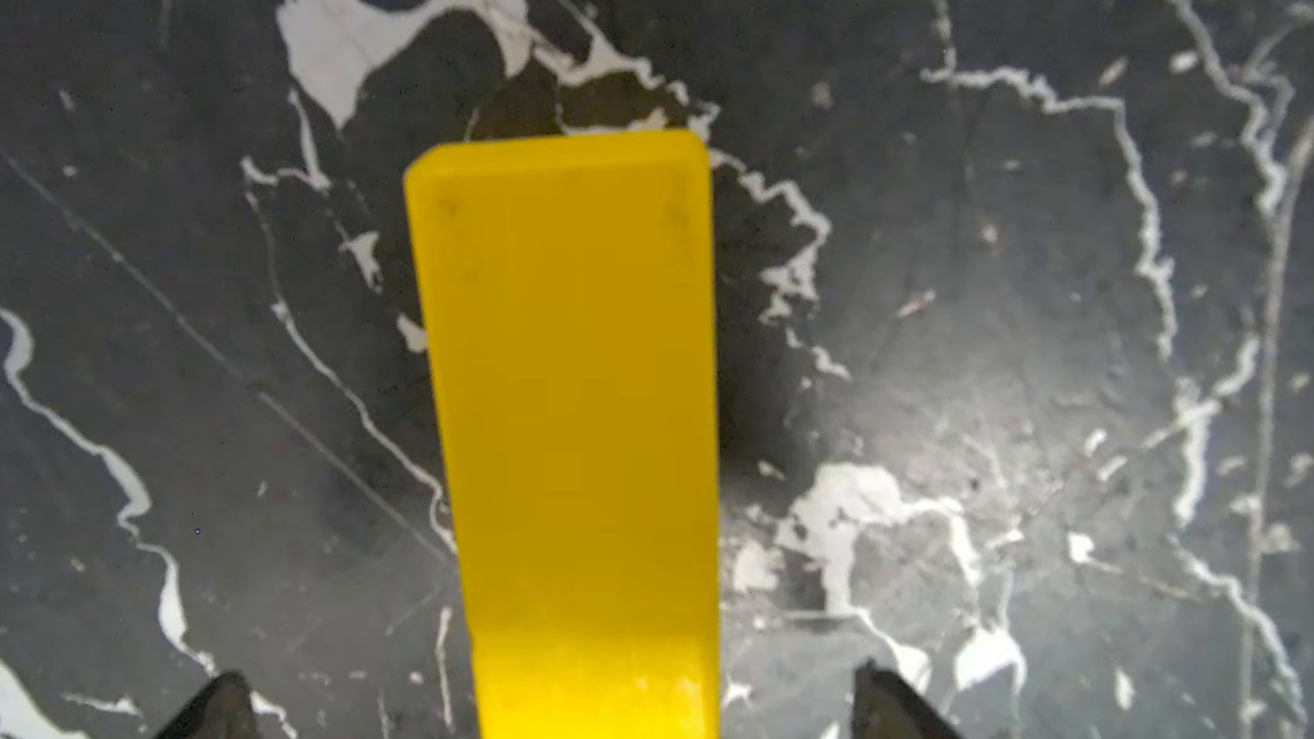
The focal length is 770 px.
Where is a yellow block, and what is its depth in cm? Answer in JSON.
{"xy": [563, 231], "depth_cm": 7.3}
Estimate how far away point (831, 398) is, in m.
0.094
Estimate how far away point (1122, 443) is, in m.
0.093
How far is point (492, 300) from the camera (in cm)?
7.6
